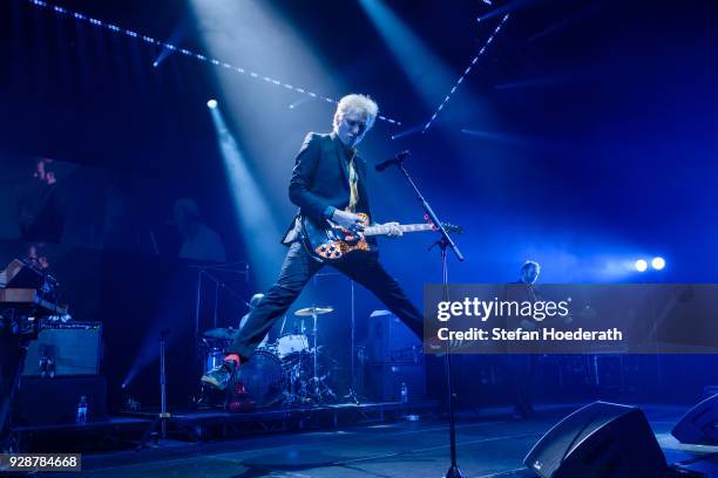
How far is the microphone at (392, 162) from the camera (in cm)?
339.8
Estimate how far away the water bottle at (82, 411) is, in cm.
598.0
